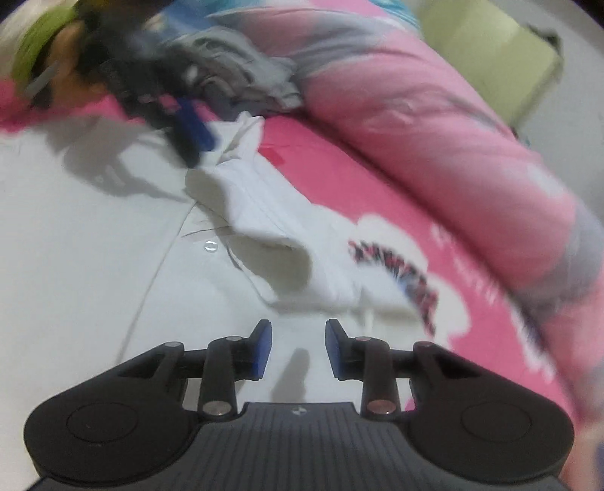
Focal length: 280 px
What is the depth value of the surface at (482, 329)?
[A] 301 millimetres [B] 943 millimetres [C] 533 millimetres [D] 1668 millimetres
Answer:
A
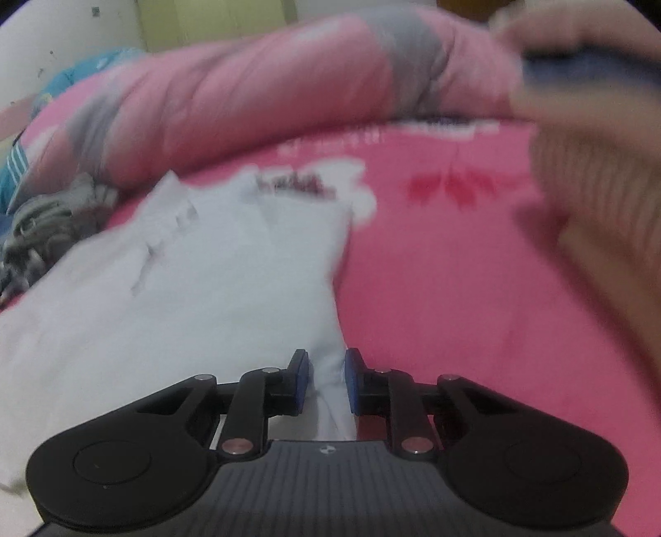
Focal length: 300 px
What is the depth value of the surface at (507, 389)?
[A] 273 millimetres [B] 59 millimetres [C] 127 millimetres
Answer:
C
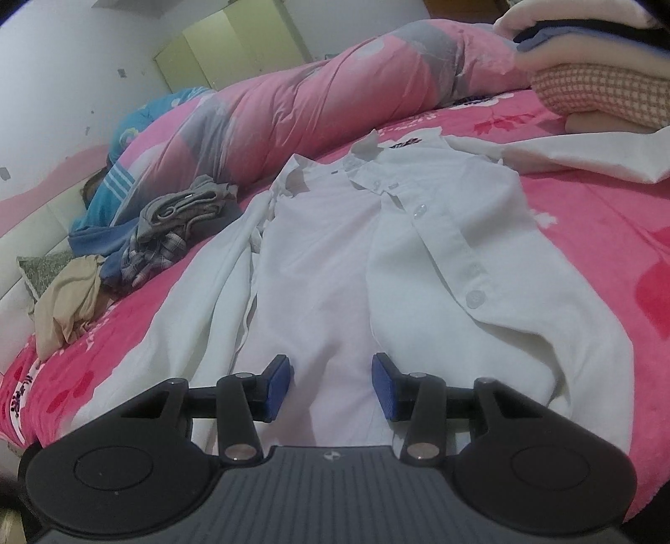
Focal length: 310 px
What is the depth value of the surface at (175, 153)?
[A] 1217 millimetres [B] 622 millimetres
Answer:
B
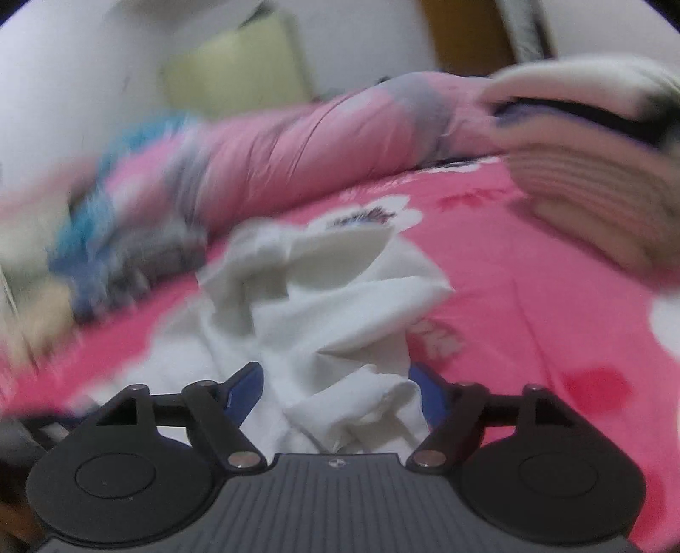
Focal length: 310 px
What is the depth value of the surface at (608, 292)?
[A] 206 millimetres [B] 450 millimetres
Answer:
A
